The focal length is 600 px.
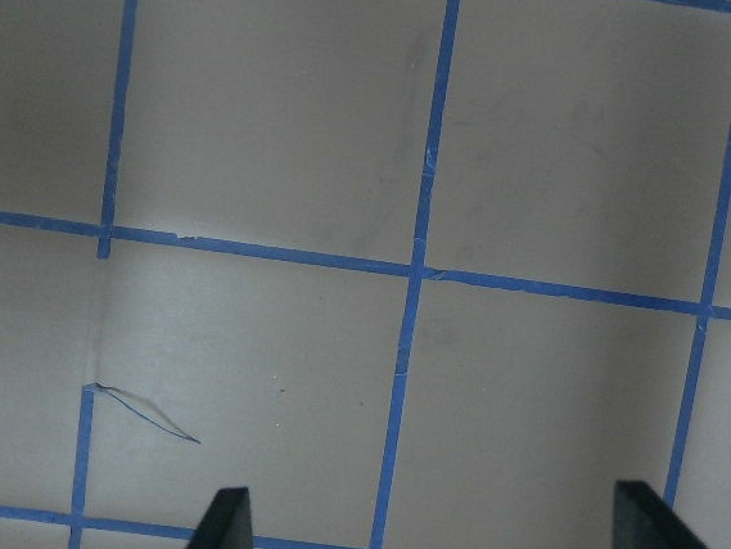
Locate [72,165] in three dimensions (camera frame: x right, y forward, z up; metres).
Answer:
(-0.227, 0.472, 0.085)

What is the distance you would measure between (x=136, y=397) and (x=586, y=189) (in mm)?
397

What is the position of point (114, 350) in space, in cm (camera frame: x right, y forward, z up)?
(-20.0, 48.3, -6.1)

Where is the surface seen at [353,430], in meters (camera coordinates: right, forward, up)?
(-0.009, 0.487, -0.127)

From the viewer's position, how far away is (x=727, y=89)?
46.5cm

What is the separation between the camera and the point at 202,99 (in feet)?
1.532

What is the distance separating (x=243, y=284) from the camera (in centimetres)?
47.8

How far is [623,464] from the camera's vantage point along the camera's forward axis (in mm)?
489

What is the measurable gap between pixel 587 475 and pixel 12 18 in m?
0.581

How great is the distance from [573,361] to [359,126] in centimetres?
25.6

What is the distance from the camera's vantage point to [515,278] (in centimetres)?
47.7

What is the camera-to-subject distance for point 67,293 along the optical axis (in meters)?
0.479

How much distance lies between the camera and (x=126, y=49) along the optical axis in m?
0.464

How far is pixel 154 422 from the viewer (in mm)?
487

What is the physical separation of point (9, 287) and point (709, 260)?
1.838 feet

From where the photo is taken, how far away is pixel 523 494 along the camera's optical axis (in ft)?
1.611

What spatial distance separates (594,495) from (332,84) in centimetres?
39.7

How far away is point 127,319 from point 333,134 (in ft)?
0.719
